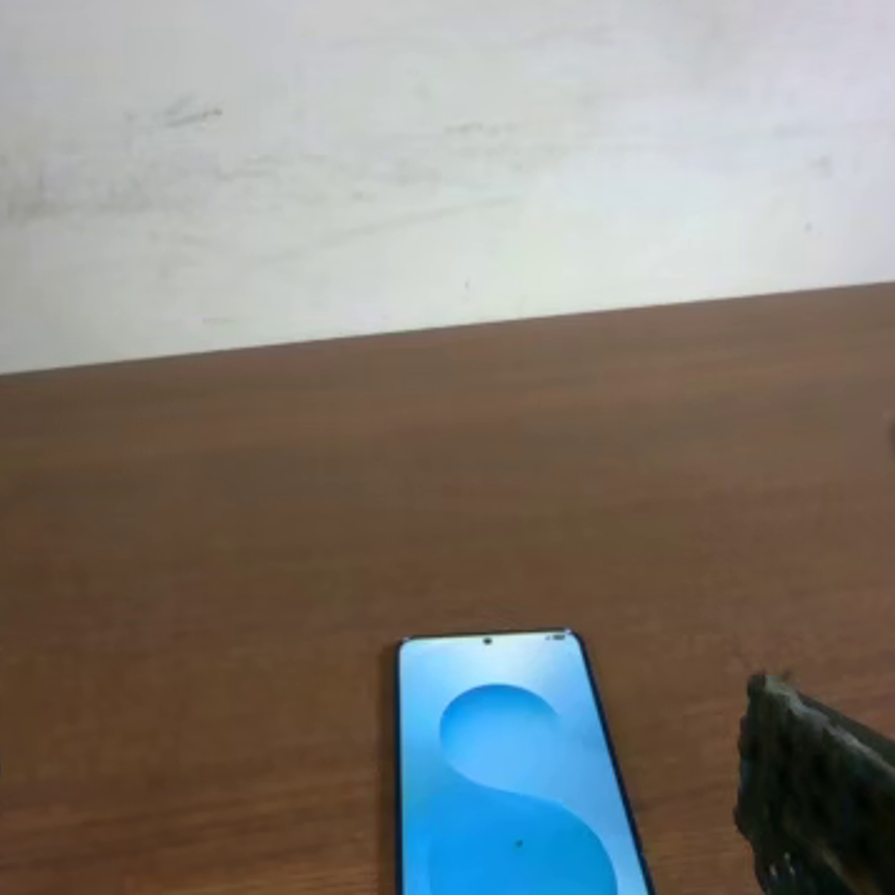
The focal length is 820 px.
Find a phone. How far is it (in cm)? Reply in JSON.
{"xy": [516, 823], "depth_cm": 25.9}
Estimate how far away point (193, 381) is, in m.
0.576
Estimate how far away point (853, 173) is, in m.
0.598
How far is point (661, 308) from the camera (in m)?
0.630
